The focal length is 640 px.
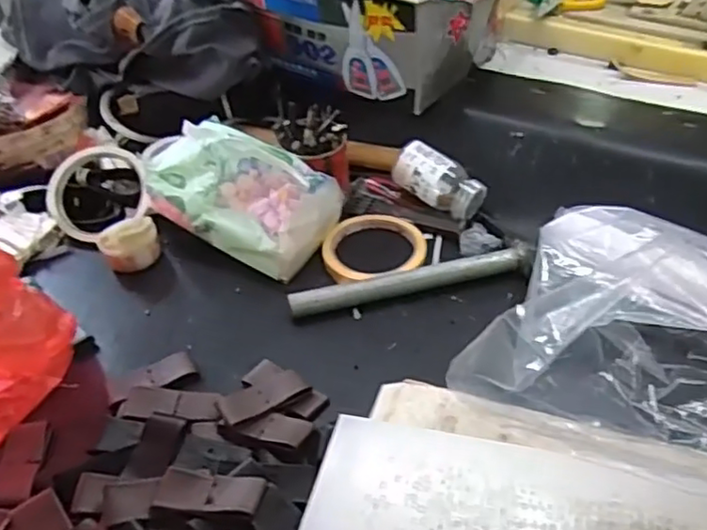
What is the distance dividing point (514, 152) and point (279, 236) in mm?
254

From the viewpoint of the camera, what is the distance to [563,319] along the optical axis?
41.3 centimetres

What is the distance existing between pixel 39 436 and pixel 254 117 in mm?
390

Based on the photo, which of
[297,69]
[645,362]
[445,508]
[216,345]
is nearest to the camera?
[445,508]

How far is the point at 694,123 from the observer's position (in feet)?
2.069

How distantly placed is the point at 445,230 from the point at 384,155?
11.3cm

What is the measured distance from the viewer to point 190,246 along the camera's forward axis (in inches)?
24.40

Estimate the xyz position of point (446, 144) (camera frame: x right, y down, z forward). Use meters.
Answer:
(0.097, -0.123, 0.646)

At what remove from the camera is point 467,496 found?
0.366 meters

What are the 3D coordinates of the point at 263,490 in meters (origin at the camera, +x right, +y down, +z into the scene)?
(-0.054, 0.140, 0.403)

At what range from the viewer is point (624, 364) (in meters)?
0.475

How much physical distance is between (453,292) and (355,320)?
3.54 inches

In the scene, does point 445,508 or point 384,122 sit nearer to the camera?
point 445,508

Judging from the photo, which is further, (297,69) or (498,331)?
(297,69)

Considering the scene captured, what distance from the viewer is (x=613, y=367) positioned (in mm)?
478

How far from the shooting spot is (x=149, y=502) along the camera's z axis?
40.3 cm

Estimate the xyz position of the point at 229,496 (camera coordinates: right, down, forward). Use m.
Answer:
(-0.073, 0.143, 0.402)

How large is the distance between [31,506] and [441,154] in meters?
0.426

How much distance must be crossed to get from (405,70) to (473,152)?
10.3cm

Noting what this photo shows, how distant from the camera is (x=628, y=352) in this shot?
479mm

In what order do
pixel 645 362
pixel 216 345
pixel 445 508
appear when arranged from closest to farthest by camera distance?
pixel 445 508 < pixel 645 362 < pixel 216 345

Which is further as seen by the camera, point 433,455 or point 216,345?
point 216,345

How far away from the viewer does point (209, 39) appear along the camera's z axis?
62.5cm
